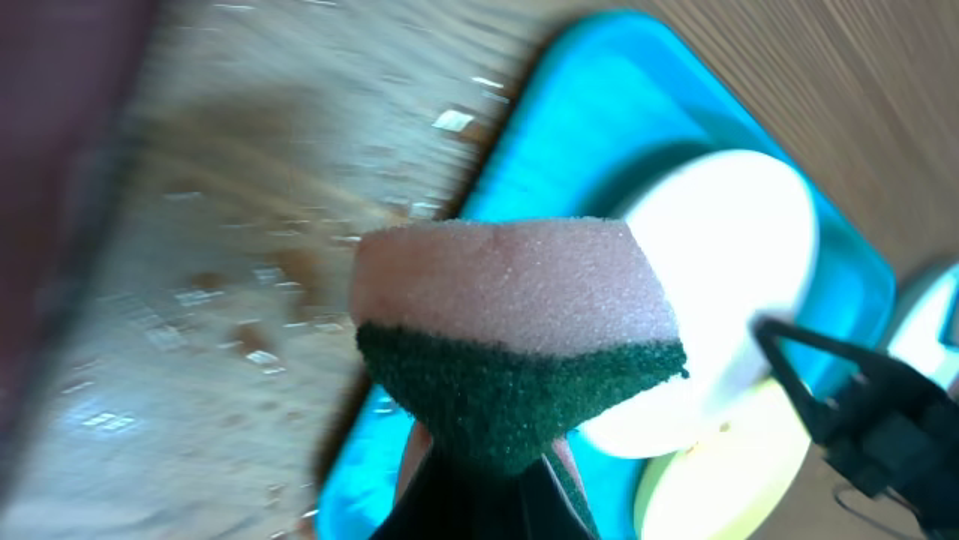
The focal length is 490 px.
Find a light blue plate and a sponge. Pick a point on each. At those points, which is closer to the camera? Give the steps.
Light blue plate: at (627, 110), depth ≈ 23.5 cm
Sponge: at (517, 332), depth ≈ 7.1 cm
Depths: 7.1 < 23.5
Closer to the camera: sponge
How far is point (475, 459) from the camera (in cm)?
6.9
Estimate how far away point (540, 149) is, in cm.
22.1
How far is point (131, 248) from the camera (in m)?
0.170
